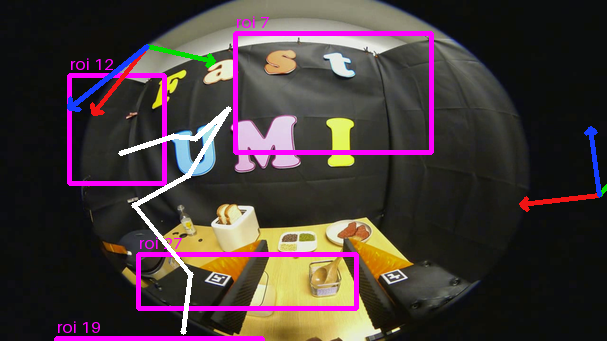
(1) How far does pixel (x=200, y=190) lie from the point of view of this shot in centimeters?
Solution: about 73.7 cm
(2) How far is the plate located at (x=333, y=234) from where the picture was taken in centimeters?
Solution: about 59.8 cm
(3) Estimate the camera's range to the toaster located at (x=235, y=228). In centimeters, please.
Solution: about 47.4 cm
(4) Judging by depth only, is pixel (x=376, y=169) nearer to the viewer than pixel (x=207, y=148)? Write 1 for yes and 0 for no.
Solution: 0
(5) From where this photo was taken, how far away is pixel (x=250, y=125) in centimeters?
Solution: about 73.8 cm
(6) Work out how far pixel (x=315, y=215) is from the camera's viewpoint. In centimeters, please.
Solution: about 85.8 cm
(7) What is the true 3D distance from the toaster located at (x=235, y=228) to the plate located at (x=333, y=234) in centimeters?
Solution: about 39.6 cm
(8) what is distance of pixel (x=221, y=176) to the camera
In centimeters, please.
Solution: about 75.0 cm
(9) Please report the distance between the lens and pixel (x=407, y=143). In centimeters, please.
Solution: about 77.0 cm
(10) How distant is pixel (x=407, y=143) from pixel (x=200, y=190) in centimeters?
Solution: about 129.5 cm
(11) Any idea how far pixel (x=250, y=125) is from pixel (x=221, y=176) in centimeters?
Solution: about 35.1 cm
